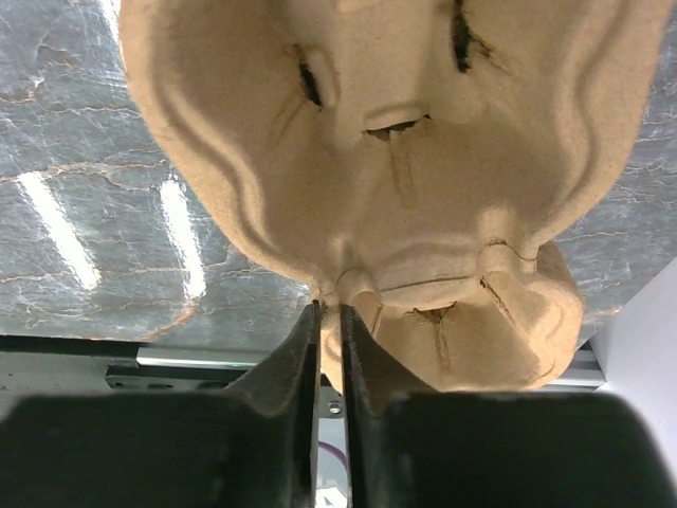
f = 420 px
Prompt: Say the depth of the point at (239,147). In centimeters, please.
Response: 9.6 centimeters

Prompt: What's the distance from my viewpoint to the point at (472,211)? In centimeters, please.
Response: 12.7 centimeters

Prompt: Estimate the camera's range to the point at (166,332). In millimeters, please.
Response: 291 millimeters

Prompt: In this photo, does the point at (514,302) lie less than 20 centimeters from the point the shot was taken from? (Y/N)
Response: Y

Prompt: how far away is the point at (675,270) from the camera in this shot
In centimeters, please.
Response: 28.6 centimeters

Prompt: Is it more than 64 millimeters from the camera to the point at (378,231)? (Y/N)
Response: Y

